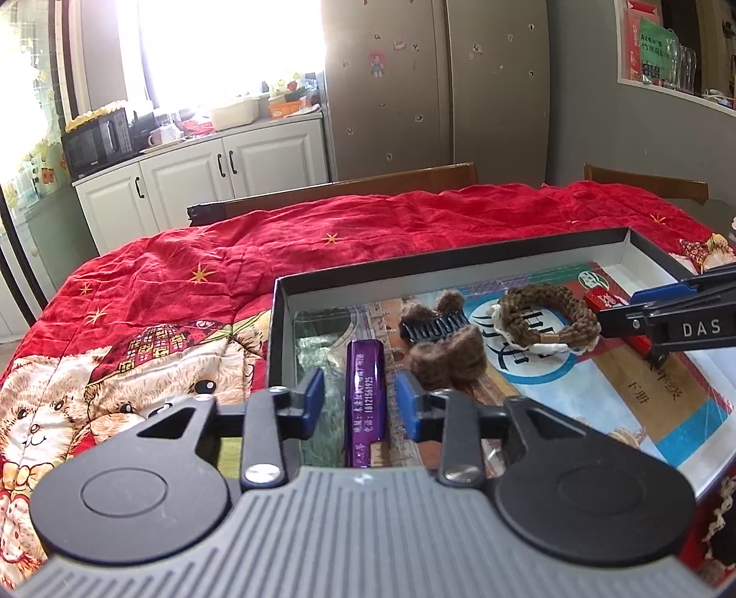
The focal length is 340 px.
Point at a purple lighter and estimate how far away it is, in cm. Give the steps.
Pixel: (365, 396)
Endpoints: (346, 403), (387, 403)
Span in pixels = 387 − 346 = 41 px
True span ≈ 2.0 cm
Depth = focal length × true span / span in pixels = 340 × 2.0 / 41 = 16.6 cm
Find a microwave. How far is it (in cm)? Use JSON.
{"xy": [100, 142], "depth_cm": 119.6}
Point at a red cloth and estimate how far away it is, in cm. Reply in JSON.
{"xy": [321, 238], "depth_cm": 33.1}
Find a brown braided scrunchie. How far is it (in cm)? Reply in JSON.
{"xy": [547, 322], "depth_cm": 20.9}
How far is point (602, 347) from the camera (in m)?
0.184
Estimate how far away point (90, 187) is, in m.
1.287
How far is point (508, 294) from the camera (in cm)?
21.8
